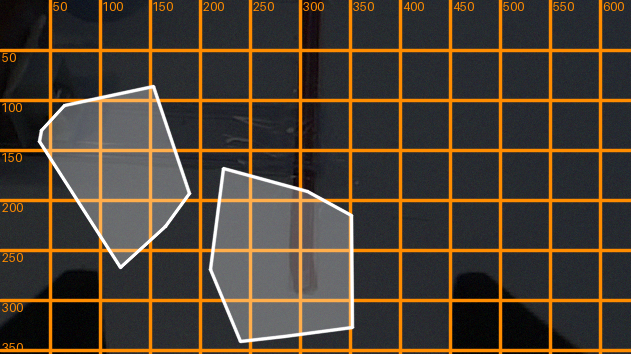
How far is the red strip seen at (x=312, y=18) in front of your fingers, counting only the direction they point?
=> ~28.7 cm.
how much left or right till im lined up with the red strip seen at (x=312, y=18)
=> Right: 2.0 cm.
